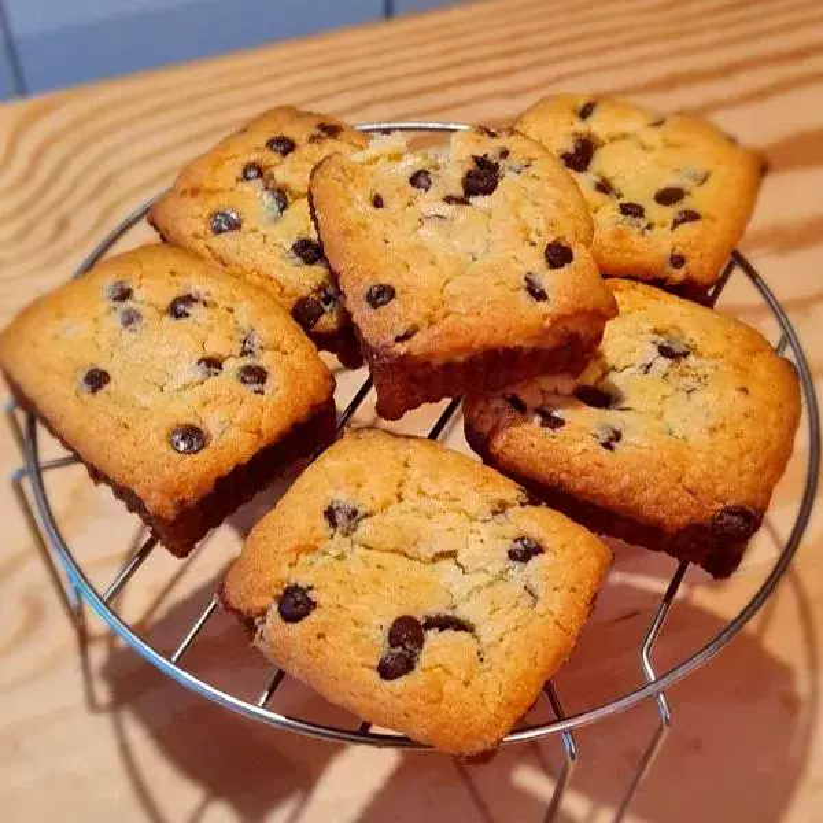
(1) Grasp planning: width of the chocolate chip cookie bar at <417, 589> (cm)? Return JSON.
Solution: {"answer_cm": 6.0}
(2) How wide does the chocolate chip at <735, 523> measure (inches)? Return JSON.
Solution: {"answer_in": 0.3}
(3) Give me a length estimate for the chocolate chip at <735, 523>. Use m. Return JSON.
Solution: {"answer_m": 0.011}
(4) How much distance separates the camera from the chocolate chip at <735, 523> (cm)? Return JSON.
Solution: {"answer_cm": 35.3}
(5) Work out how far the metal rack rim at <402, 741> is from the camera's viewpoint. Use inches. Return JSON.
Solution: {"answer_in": 13.0}
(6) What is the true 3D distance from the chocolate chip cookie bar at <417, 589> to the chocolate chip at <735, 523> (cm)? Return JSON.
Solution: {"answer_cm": 7.3}
